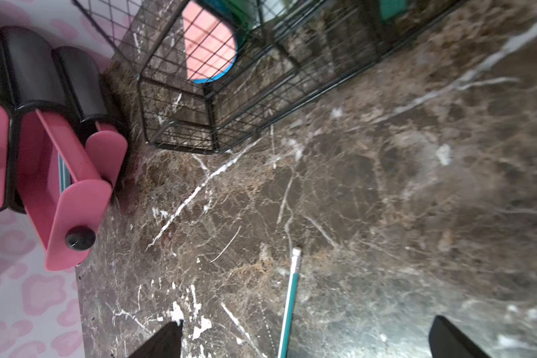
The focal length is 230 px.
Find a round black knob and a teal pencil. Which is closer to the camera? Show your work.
Round black knob: pixel (81, 237), depth: about 30.2 cm
Teal pencil: pixel (297, 252), depth: about 19.4 cm
Comparison: 19.4 < 30.2
Closer to the camera: teal pencil
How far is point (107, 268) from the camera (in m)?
0.47
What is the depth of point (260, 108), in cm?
21.8
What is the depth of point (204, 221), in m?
0.27
